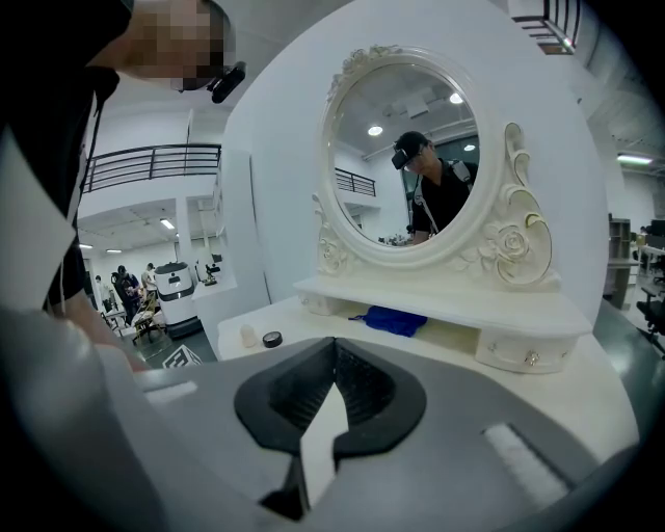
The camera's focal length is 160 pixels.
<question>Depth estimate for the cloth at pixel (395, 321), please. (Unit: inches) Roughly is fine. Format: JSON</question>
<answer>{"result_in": 13}</answer>
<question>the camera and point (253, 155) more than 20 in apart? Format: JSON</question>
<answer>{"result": true}</answer>
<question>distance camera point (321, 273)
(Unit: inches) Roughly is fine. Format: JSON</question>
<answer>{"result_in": 24}</answer>
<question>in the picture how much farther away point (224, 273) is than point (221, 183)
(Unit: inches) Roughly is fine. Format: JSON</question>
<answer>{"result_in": 26}</answer>
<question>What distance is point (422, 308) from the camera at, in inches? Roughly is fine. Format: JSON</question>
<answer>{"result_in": 10}</answer>
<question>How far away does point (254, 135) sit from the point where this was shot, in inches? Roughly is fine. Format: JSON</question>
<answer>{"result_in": 41}</answer>
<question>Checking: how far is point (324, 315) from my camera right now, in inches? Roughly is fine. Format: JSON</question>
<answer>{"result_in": 19}</answer>
